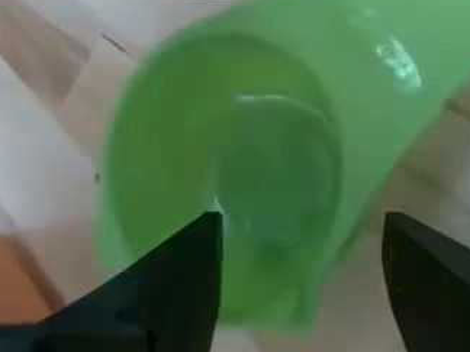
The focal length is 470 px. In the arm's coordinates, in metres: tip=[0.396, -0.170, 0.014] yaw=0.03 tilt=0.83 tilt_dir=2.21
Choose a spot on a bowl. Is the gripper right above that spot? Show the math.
Bowl: at (269, 165)
Going straight down, the gripper lands at: (323, 239)
Error right in the picture ≈ -0.014 m
Error up in the picture ≈ 0.020 m
Picture right, in the arm's axes = (cos(yaw), sin(yaw)) = (cos(0.03), sin(0.03)) = (1.000, 0.030)
Picture up, in the arm's axes = (-sin(yaw), cos(yaw)) = (-0.030, 1.000)
Move = error right × picture right + error up × picture up = -0.014 × (1.000, 0.030) + 0.020 × (-0.030, 1.000) = (-0.015, 0.020) m
Goal = tip + move = (0.396, -0.170) + (-0.015, 0.020) = (0.381, -0.150) m
Length of the move = √((-0.015)² + 0.020²) = 0.025 m
Lined up (within 0.02 m)? 0.025 ≥ 0.02, so no
